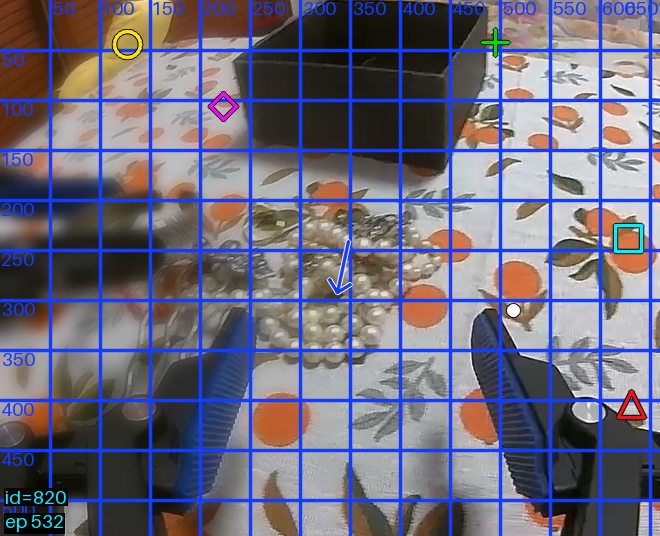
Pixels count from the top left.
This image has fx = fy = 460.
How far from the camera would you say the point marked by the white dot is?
0.174 meters

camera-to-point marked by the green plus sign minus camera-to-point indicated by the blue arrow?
0.849 meters

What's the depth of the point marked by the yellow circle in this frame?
0.576 meters

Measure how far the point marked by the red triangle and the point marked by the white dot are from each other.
0.061 meters

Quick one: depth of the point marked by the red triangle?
0.135 meters

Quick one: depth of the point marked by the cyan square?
0.186 meters

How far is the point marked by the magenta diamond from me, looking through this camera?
0.336 meters

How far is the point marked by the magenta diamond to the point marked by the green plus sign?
0.972 meters

